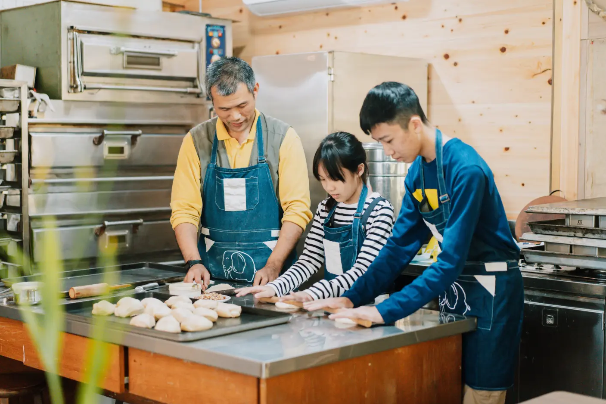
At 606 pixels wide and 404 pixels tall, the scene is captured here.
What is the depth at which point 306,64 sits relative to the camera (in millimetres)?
3506

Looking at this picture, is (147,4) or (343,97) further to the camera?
(147,4)

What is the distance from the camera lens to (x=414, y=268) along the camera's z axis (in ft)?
8.99

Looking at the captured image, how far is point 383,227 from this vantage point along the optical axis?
226cm

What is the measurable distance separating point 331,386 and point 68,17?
282cm

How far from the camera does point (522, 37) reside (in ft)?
11.0

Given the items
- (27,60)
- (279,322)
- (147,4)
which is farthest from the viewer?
(147,4)

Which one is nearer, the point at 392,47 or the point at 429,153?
the point at 429,153

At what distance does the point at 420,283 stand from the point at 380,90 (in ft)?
1.71

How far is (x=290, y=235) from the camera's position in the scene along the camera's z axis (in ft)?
8.39

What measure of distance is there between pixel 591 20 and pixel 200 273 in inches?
83.8

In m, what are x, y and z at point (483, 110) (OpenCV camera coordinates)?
(0.97, -0.49, 3.52)

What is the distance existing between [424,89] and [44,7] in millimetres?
2149

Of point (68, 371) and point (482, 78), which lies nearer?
point (68, 371)

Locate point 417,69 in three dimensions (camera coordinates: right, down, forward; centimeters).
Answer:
(64, -74, 365)

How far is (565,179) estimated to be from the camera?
3.13 meters

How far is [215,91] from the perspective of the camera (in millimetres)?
2497

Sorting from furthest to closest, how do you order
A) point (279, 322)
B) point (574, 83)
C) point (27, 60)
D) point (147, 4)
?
point (147, 4), point (27, 60), point (574, 83), point (279, 322)

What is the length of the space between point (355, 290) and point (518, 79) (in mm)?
1961

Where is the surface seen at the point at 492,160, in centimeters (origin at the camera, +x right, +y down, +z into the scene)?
(101, -22, 348)

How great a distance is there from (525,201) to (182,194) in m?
1.77

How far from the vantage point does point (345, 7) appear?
4004mm

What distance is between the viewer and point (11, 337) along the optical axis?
1.95 m
